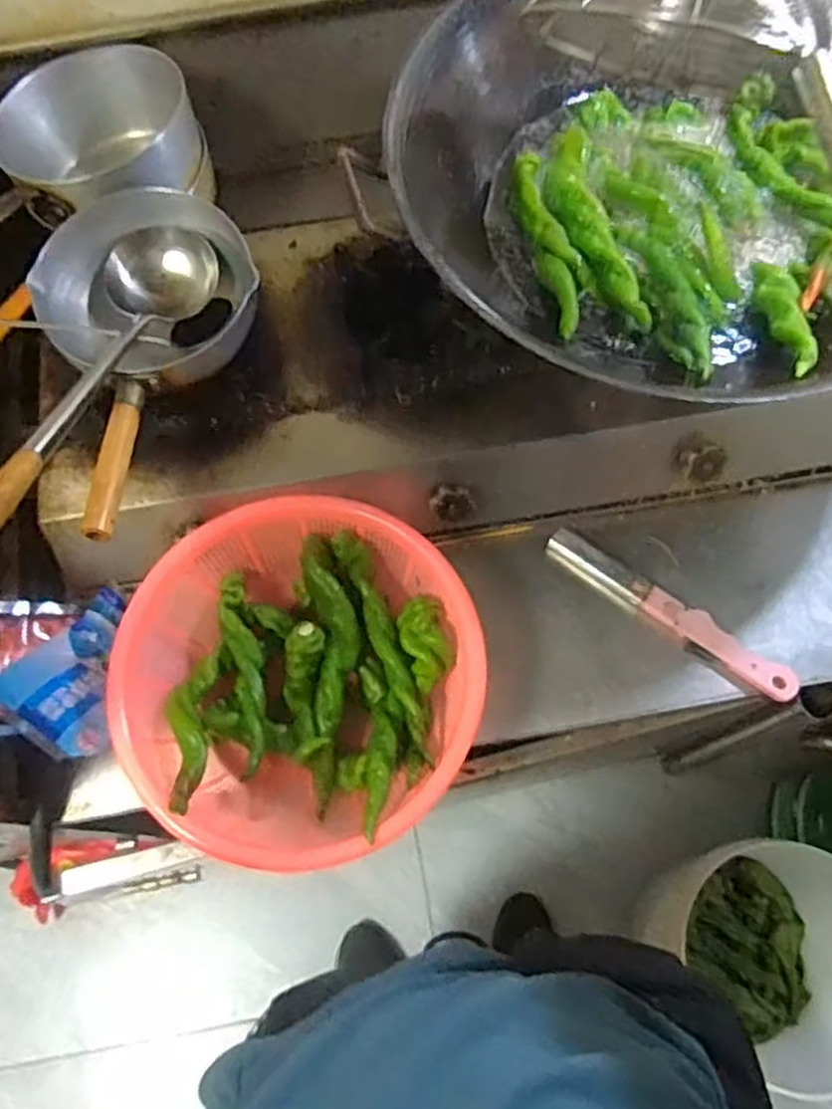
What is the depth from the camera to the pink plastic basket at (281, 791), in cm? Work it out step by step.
Edges: (106, 683), (487, 683)
Actual size across the line of sight ≈ 36.0 cm
Size in the image = 487 - 106 = 381 px
Focal length ≈ 780 px
Depth = focal length · actual size / size in the image = 780 · 36.0 / 381 = 73.7 cm
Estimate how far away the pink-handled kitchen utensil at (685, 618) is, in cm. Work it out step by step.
Edges: (551, 536), (795, 698)
Actual size across the line of sight ≈ 29.5 cm
Size in the image = √((795 - 551)² + (698 - 536)²) = 293 px
Depth = focal length · actual size / size in the image = 780 · 29.5 / 293 = 78.5 cm
